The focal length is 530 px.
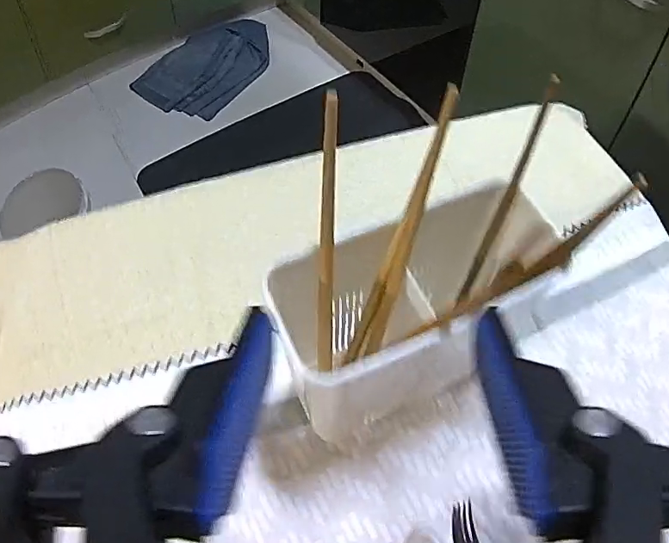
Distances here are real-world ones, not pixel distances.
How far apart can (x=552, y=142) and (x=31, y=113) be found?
1625mm

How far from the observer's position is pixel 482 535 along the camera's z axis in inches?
12.43

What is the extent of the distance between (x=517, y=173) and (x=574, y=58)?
781 millimetres

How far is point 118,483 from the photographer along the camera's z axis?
7.3cm

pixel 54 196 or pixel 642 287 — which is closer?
pixel 642 287

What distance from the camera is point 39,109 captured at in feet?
4.916

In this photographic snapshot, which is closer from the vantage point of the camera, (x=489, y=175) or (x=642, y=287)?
(x=642, y=287)

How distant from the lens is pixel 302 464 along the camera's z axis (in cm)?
34.3

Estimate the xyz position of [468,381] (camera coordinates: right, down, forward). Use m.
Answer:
(0.096, 0.082, 0.373)

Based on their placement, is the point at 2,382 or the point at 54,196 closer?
the point at 2,382

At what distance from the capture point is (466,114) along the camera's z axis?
1235mm

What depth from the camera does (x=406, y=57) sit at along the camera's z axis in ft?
4.306

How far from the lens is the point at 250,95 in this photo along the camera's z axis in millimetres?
1535

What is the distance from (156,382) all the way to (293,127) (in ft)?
3.914

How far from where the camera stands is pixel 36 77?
1405mm

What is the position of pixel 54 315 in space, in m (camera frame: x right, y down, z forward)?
(-0.230, 0.043, 0.393)

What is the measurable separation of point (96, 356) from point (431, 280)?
0.845 ft

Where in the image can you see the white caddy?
(377, 384)
